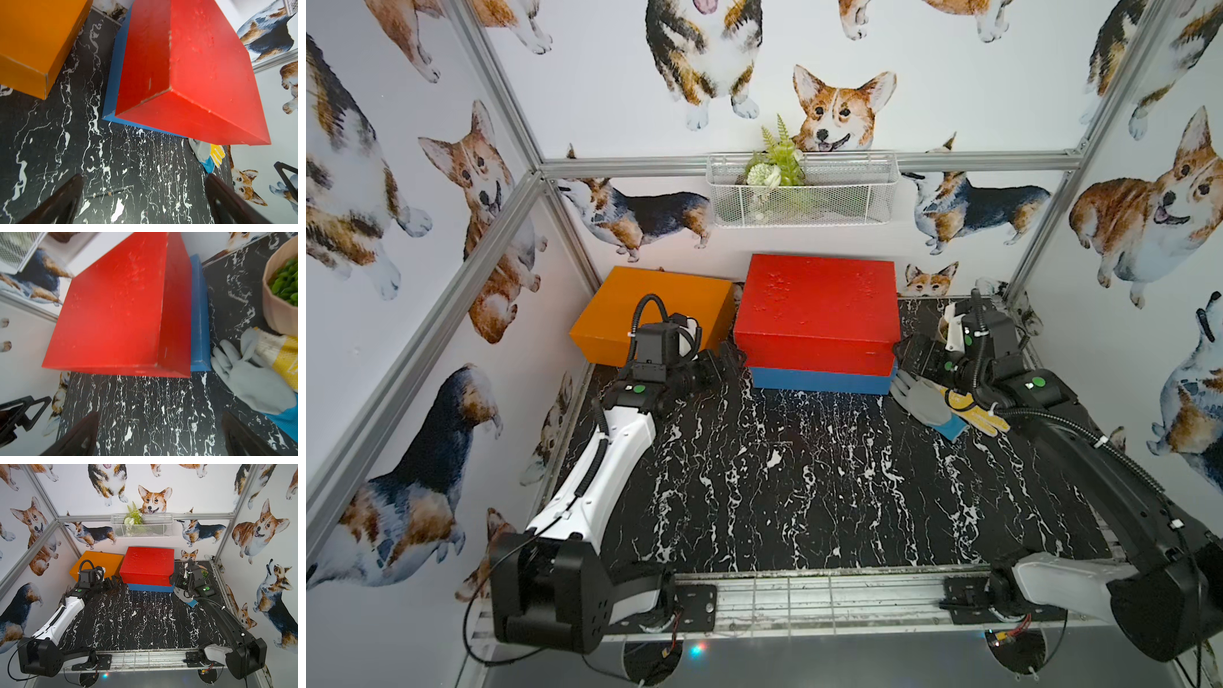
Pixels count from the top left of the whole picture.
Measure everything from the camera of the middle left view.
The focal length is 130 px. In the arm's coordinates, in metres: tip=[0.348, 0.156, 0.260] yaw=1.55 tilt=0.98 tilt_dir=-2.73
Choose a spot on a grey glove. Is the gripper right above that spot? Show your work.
Grey glove: pixel (258, 383)
Spot straight below the gripper: (218, 406)
Offset right in the image ~ 0.083 m
Offset up in the image ~ 0.042 m
Image right, in the arm's axes = (cos(yaw), sin(yaw)) = (cos(1.55), sin(1.55)) = (0.021, 1.000)
Image up, in the arm's axes = (-sin(yaw), cos(yaw)) = (-1.000, 0.021)
Move = offset right * image right + offset up * image up = 0.083 * (0.021, 1.000) + 0.042 * (-1.000, 0.021) = (-0.040, 0.084) m
New position = tip + move = (0.348, 0.156) + (-0.040, 0.084) = (0.308, 0.240) m
Distance to move = sqrt((-0.040)**2 + 0.084**2) = 0.093 m
Lined up (within 0.02 m)? 0.093 >= 0.02, so no
